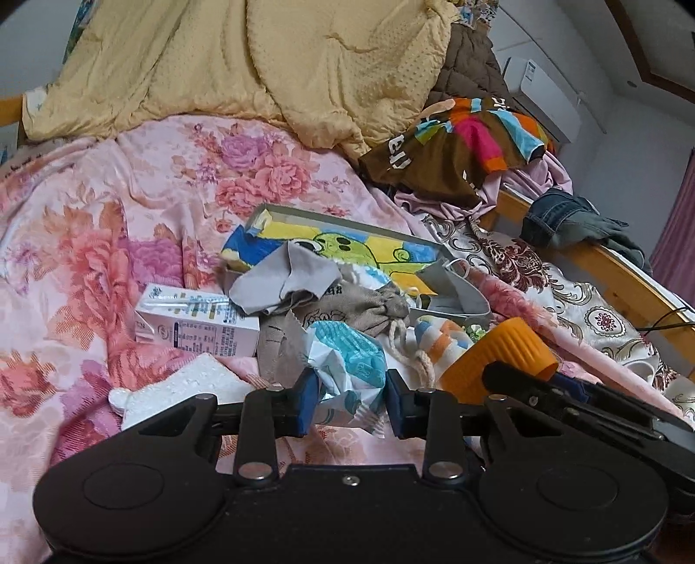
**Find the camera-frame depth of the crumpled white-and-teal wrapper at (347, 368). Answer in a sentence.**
The depth is 0.143 meters.

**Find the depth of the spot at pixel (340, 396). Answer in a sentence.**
The depth is 0.135 meters.

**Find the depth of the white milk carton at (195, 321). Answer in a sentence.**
The depth is 0.253 meters.

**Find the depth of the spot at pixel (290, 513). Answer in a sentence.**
The depth is 0.048 meters.

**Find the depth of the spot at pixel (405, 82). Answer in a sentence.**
The depth is 0.808 meters.

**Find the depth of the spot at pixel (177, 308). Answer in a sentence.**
The depth is 0.256 meters.

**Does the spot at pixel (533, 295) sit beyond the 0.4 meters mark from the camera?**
yes

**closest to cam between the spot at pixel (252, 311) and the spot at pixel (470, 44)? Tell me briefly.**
Closer: the spot at pixel (252, 311)

